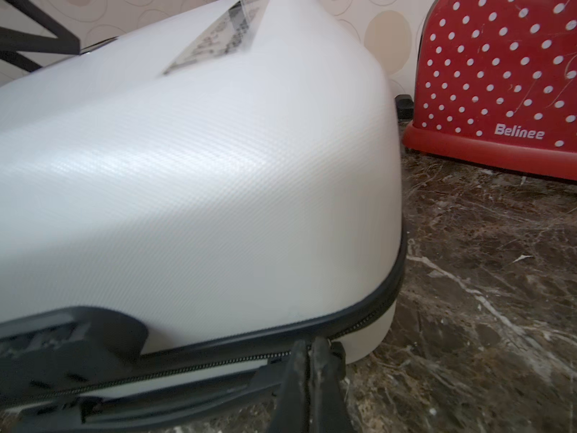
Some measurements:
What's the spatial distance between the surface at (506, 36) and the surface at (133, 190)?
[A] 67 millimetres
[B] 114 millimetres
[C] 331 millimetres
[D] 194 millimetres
C
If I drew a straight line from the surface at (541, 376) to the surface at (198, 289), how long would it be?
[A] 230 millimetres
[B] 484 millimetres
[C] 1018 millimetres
A
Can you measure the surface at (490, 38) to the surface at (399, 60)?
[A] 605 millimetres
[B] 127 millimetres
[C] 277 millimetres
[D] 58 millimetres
C
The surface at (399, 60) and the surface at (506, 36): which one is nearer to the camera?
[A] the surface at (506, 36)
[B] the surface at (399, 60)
A
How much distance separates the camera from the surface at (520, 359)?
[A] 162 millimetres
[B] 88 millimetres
A
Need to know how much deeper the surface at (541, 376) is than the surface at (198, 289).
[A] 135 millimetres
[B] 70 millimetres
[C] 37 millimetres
B
